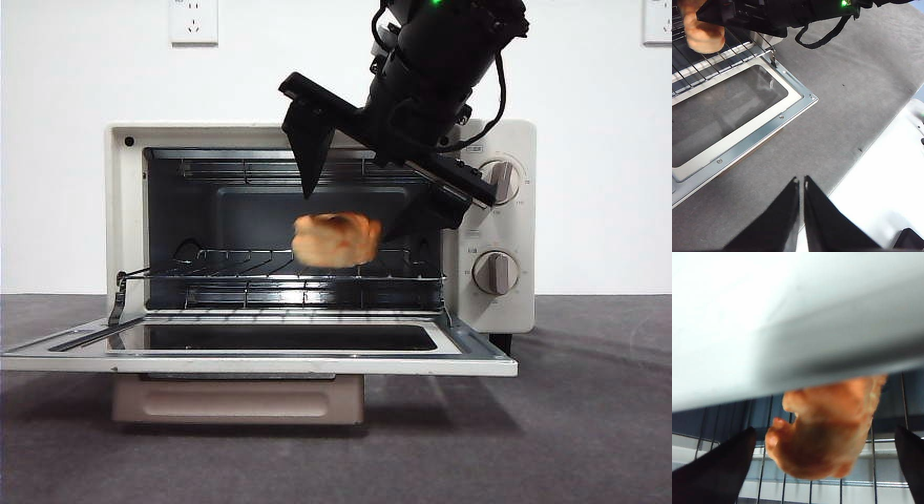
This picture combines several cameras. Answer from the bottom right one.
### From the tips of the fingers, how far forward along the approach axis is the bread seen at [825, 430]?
0.6 cm ahead.

